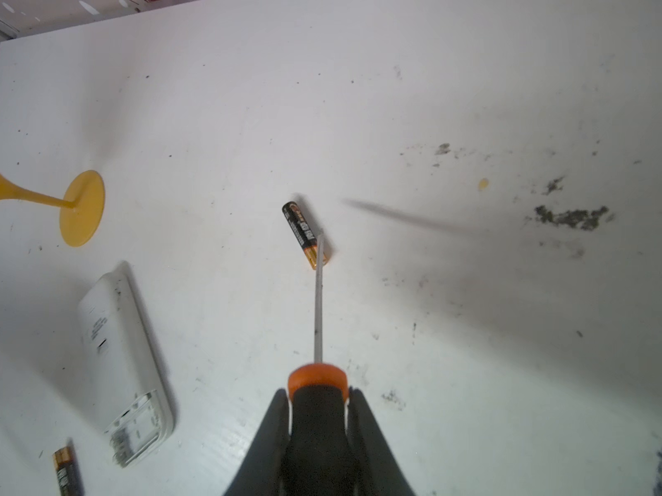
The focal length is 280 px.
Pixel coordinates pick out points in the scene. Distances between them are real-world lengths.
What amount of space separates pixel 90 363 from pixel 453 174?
0.289m

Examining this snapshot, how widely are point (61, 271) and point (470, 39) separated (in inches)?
15.51

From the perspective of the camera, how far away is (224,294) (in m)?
0.193

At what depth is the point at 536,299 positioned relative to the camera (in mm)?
129

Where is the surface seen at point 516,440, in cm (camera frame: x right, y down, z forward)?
(8.0, 7.8, 12.5)

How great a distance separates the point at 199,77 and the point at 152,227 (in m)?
0.127

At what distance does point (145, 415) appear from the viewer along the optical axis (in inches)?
7.41

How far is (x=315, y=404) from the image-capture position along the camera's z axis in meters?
0.076

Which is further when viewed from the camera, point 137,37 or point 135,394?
point 137,37

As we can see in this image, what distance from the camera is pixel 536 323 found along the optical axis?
128 millimetres

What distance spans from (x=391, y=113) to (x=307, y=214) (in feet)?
0.247

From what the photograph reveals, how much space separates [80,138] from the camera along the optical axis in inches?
11.58

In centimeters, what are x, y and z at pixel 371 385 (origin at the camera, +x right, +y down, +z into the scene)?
(2.1, 6.8, 15.0)

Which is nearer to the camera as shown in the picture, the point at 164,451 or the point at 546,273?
the point at 546,273

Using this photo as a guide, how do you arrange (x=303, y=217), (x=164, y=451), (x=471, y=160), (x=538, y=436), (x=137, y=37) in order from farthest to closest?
(x=137, y=37)
(x=164, y=451)
(x=303, y=217)
(x=471, y=160)
(x=538, y=436)

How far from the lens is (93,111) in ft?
0.955

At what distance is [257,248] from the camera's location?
0.188 metres

